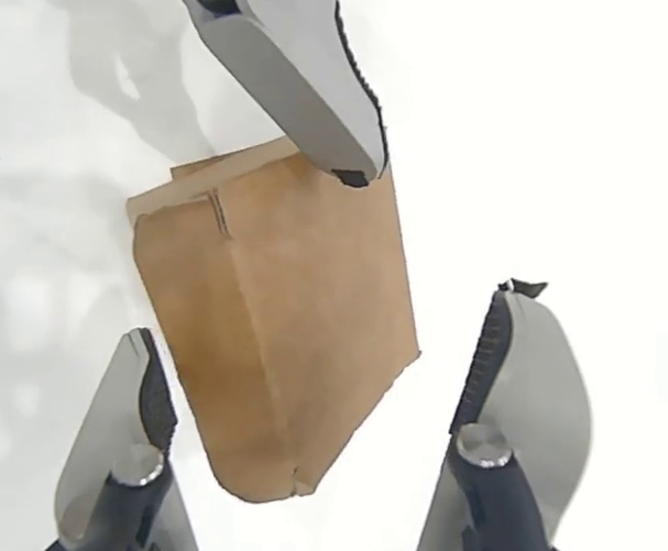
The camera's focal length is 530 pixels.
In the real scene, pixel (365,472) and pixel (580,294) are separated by 0.170 m, point to point.
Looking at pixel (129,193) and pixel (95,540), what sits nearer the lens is pixel (95,540).
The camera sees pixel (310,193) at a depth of 0.138 m.
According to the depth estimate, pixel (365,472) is 0.293 m from the camera.
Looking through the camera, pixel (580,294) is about 0.324 m away.
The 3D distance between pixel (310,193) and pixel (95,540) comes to 0.093 m.
